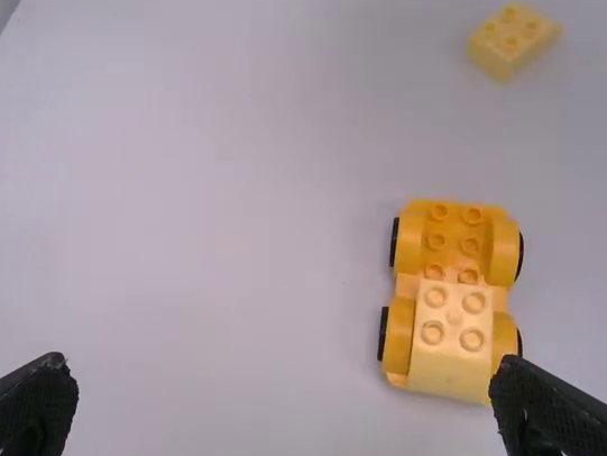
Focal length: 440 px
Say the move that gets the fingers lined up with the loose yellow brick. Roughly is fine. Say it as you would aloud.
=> One hundred thirty-seven millimetres to the right; fifty-six millimetres up.
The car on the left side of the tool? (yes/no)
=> No.
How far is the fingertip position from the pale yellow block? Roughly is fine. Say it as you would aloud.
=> One hundred eighteen millimetres.
